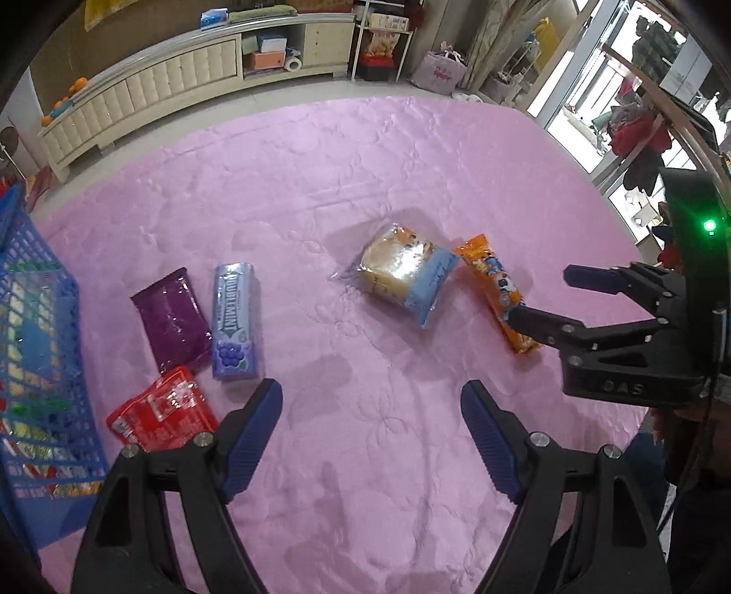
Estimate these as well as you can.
Measured from the camera, the point at column 251, row 467 is 7 cm away.
As the crow flies, the point at column 385, row 378 to the point at column 243, row 399 is 10 cm.
The actual distance between the point at column 466, row 296 and the point at column 153, row 362 is close to 25 cm.
The estimated depth of the point at column 243, row 399 from the camera is 16 cm.
The Euclidean distance from the point at column 251, row 467 to the point at column 171, row 239 measures 21 cm.
The camera sees the point at column 171, row 239 at a depth of 19 cm.
Of the point at column 153, row 362 and the point at column 466, row 296, the one in front from the camera's view is the point at column 153, row 362.
Measured from the camera, the point at column 576, row 405 is 20 cm away.
